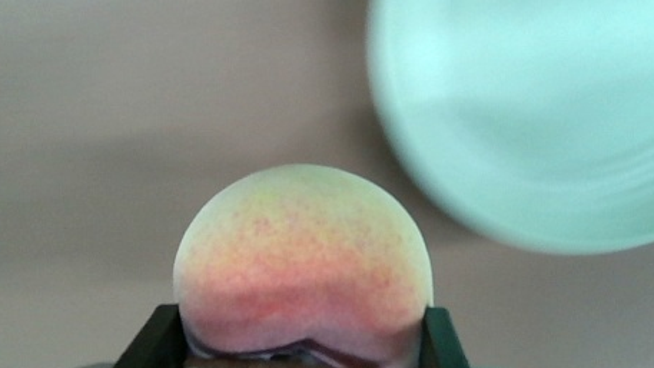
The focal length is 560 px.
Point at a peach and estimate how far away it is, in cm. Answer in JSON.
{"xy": [302, 255], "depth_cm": 14.4}
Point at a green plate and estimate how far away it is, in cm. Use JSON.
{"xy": [583, 32], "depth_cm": 26.4}
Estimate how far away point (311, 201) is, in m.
0.151
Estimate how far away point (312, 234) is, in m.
0.146
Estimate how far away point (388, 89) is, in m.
0.254
